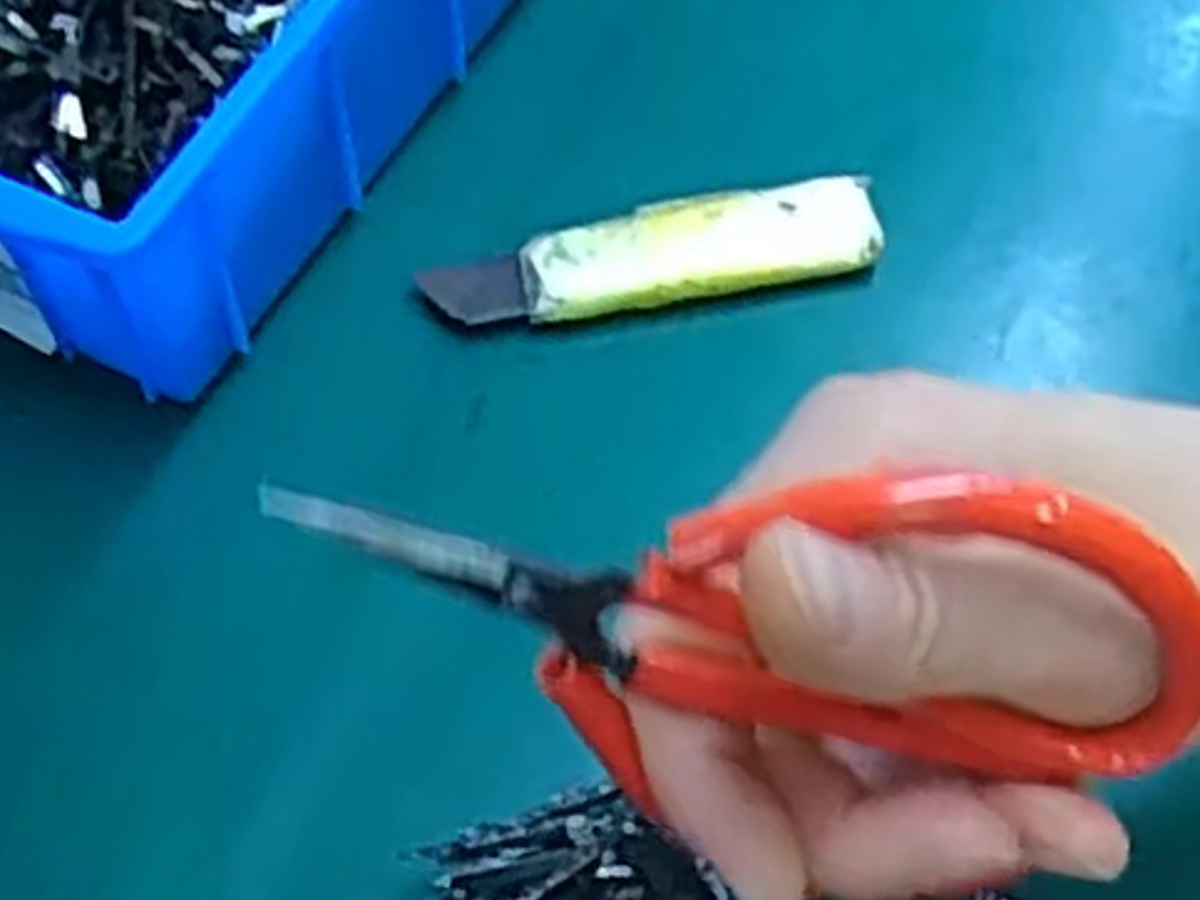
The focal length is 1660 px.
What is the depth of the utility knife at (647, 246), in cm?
38.6
